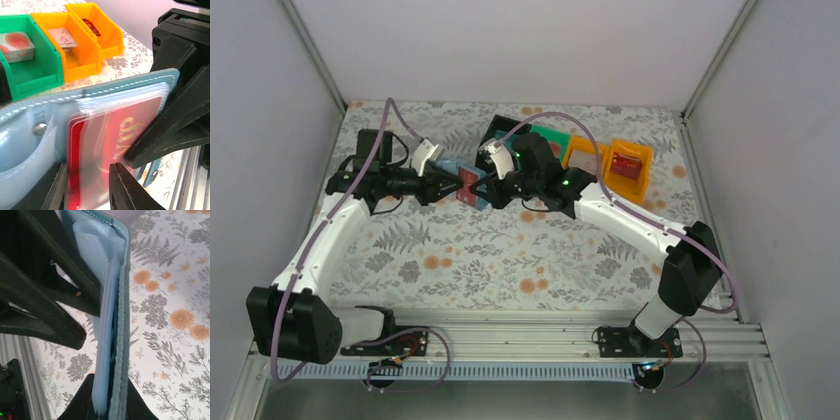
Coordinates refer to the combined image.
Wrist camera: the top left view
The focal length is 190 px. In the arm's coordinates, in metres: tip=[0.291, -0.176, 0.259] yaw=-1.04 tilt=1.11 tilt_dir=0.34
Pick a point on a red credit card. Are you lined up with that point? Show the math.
Red credit card: pixel (104, 131)
Going straight down, the gripper lands at: (87, 174)
Error right in the image ≈ 0.001 m
Error up in the image ≈ 0.014 m
Image right, in the arm's axes = (cos(yaw), sin(yaw)) = (cos(-1.04), sin(-1.04)) = (0.506, -0.862)
Image up, in the arm's axes = (-sin(yaw), cos(yaw)) = (0.862, 0.506)
Move = error right × image right + error up × image up = 0.001 × (0.506, -0.862) + 0.014 × (0.862, 0.506) = (0.013, 0.006) m
New position = tip + move = (0.291, -0.176) + (0.013, 0.006) = (0.304, -0.170) m
Length of the move = √(0.013² + 0.006²) = 0.014 m
Lined up (within 0.02 m)? 0.014 < 0.02, so yes
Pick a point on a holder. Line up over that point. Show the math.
Holder: pixel (8, 117)
Going straight down, the gripper lands at: (87, 174)
Error right in the image ≈ -0.041 m
Error up in the image ≈ 0.010 m
Image right, in the arm's axes = (cos(yaw), sin(yaw)) = (cos(-1.04), sin(-1.04)) = (0.506, -0.862)
Image up, in the arm's axes = (-sin(yaw), cos(yaw)) = (0.862, 0.506)
Move = error right × image right + error up × image up = -0.041 × (0.506, -0.862) + 0.010 × (0.862, 0.506) = (-0.012, 0.040) m
New position = tip + move = (0.291, -0.176) + (-0.012, 0.040) = (0.279, -0.136) m
Length of the move = √((-0.012)² + 0.040²) = 0.042 m
Lined up to begin with (within 0.02 m)? 0.042 ≥ 0.02, so no
